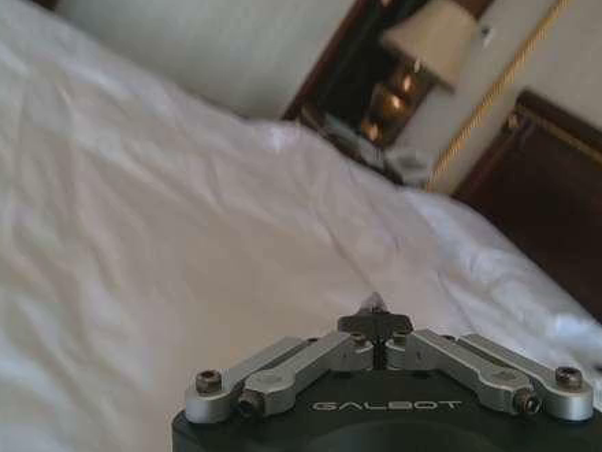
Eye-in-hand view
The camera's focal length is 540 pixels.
Prompt: For this image, determine the depth of the spot at x=549, y=156. Use a full sentence.
Response: Along the camera's viewing axis, the spot at x=549, y=156 is 197.5 cm out.

Prompt: Let me know the depth of the spot at x=194, y=244. Use a full sentence.
Response: The estimated depth of the spot at x=194, y=244 from the camera is 81.2 cm.

Prompt: Next: the spot at x=43, y=130 or the spot at x=556, y=191, which is closer to the camera? Use a full sentence.
Response: Comparing the spot at x=43, y=130 with the spot at x=556, y=191, the nearer to the camera is the spot at x=43, y=130.

Prompt: Which is the more faraway one, the spot at x=145, y=412 or the spot at x=487, y=265? Use a full sentence.
Response: Of the pair the spot at x=145, y=412 and the spot at x=487, y=265, the one farther out is the spot at x=487, y=265.

Prompt: Checking: how far is the spot at x=396, y=293 from my camera right now? Use a full sentence.
Response: The spot at x=396, y=293 lies at roughly 100.9 cm from the camera.

Prompt: Please compute the straight-line distance between the spot at x=194, y=244 and the spot at x=396, y=293. Use a full sentence.
Response: In the real scene, the spot at x=194, y=244 and the spot at x=396, y=293 are separated by 40.1 cm, point to point.

